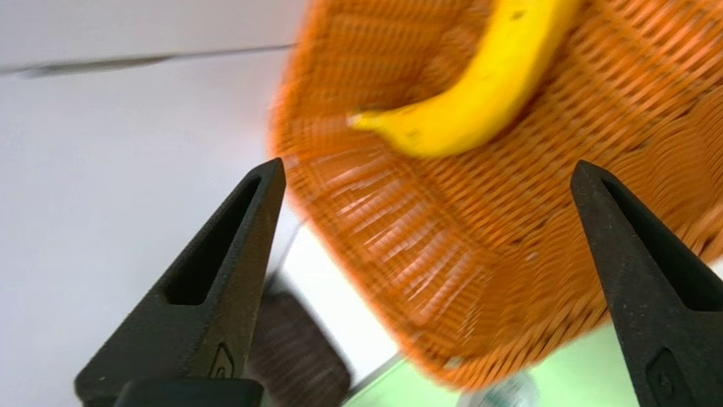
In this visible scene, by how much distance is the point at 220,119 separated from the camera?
258 mm

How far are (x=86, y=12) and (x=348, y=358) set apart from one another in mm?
399

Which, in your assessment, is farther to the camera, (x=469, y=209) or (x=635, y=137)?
(x=469, y=209)

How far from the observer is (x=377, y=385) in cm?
43.9

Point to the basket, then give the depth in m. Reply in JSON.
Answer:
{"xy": [624, 118], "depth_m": 0.194}

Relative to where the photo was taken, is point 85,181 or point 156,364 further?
point 85,181

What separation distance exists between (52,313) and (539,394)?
0.344 meters

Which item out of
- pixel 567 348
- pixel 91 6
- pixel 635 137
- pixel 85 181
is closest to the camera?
pixel 91 6

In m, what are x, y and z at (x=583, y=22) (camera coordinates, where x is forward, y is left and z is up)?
(0.191, -0.104, 0.084)

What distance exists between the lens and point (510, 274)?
243 mm

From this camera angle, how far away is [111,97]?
201 millimetres

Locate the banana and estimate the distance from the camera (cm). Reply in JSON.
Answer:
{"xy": [492, 77], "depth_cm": 19.9}

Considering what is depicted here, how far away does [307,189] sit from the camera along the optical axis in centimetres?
28.0

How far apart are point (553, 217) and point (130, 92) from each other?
8.91 inches

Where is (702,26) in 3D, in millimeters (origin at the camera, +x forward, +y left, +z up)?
(162, -138, 72)

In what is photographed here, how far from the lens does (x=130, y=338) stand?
0.070 meters

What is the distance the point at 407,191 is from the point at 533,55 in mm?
127

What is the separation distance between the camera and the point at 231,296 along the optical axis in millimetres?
82

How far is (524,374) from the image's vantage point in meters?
0.299
